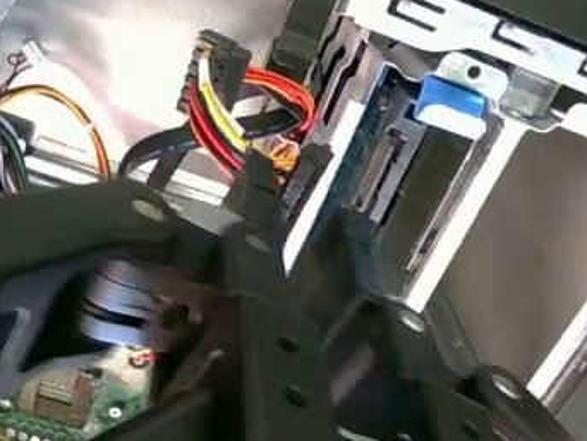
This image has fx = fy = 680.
**Which has the larger depth value, the spot at x=246, y=120 or the spot at x=260, y=14?
1: the spot at x=246, y=120 2: the spot at x=260, y=14**
2

**Does the spot at x=16, y=47 or the spot at x=306, y=404 sit farther from the camera?
1: the spot at x=16, y=47 2: the spot at x=306, y=404**
1

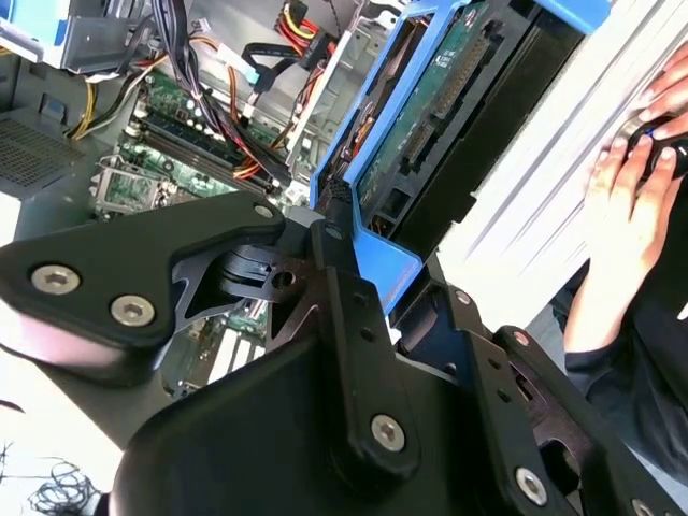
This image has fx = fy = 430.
**Which has the larger depth value, the spot at x=630, y=55 or the spot at x=587, y=240?
1: the spot at x=587, y=240 2: the spot at x=630, y=55**
1

**Does the spot at x=260, y=321 or the spot at x=233, y=131 sit farther from the camera?
1: the spot at x=260, y=321 2: the spot at x=233, y=131**
1

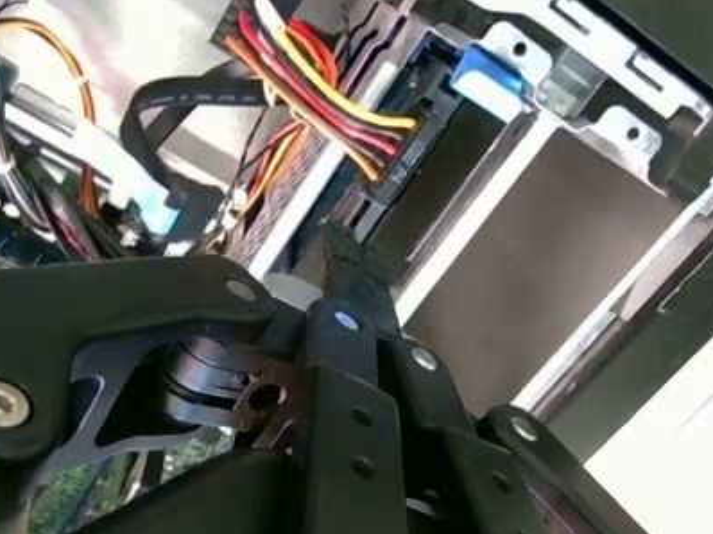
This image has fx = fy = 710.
**Which has the larger depth value, the spot at x=685, y=465 or the spot at x=20, y=319?
1: the spot at x=20, y=319 2: the spot at x=685, y=465**
2

**Does the spot at x=470, y=264 or the spot at x=187, y=499 sit farther from the camera?
1: the spot at x=187, y=499 2: the spot at x=470, y=264**
2

